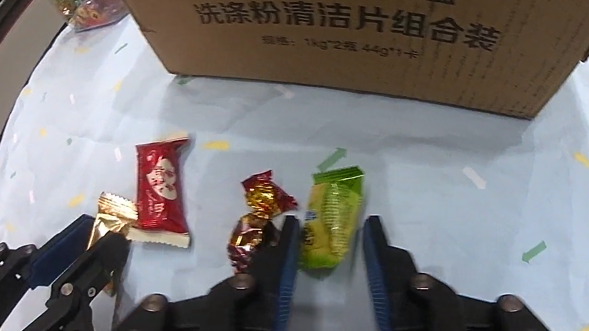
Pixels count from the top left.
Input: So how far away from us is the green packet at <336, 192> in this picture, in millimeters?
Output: 117mm
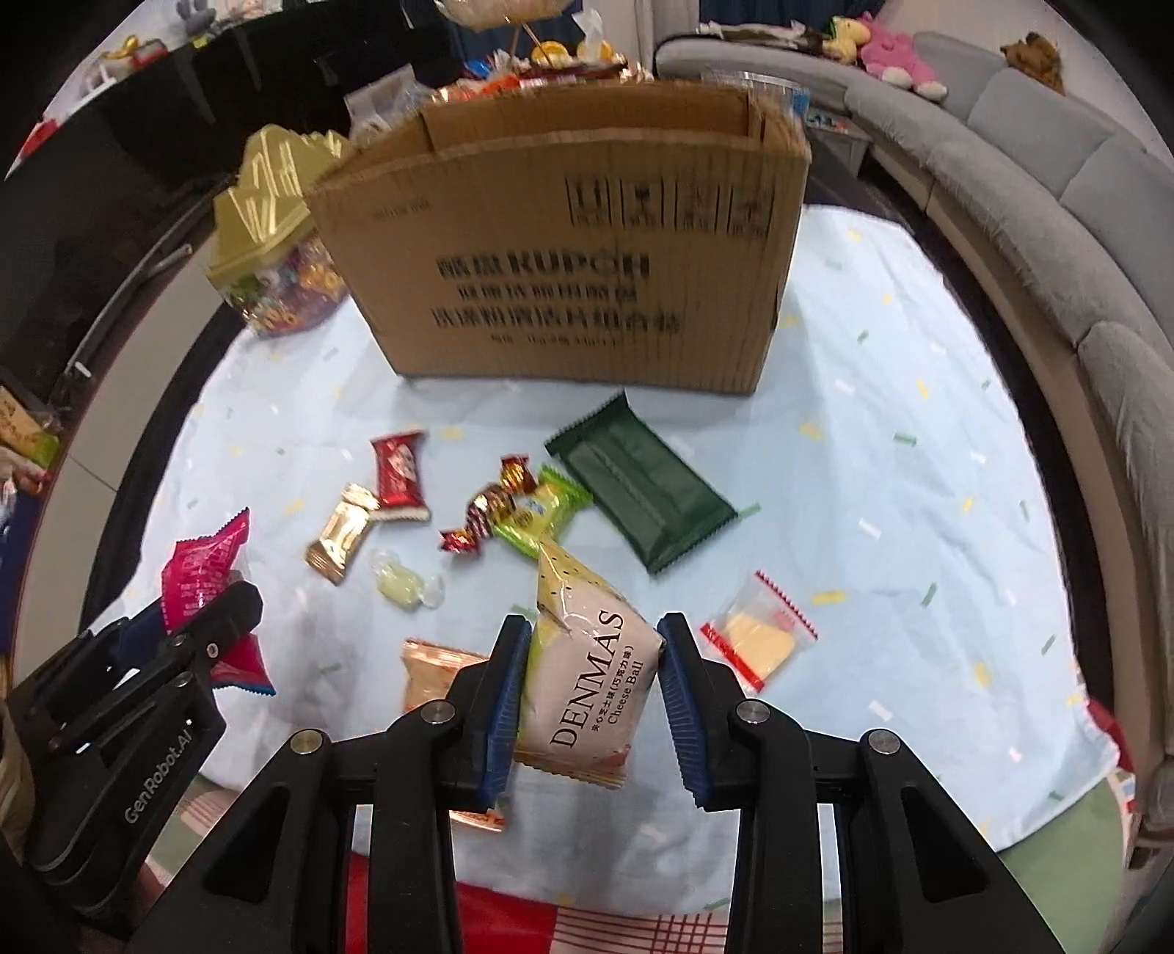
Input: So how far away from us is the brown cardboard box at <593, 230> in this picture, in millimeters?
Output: 163mm
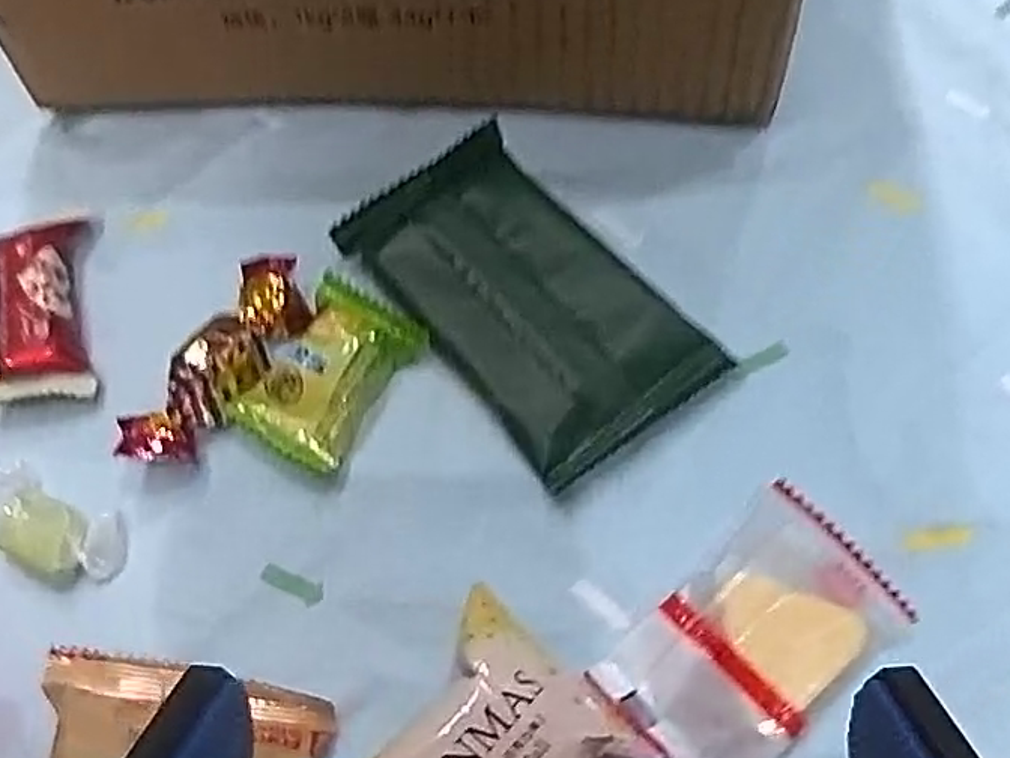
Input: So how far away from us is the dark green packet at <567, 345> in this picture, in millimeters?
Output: 211mm
